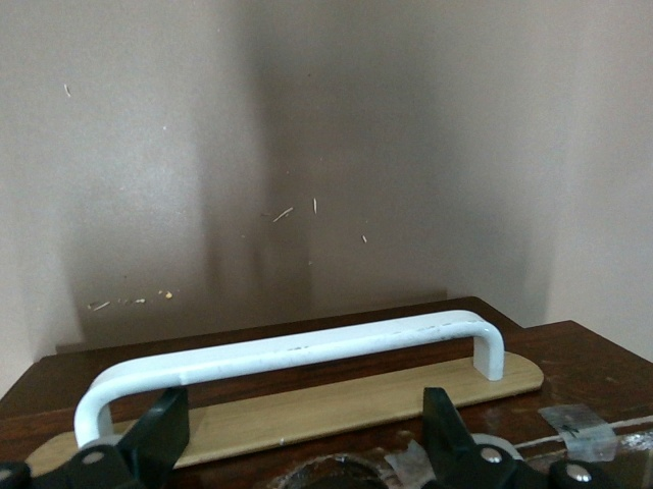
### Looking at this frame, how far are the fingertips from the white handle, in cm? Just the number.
5

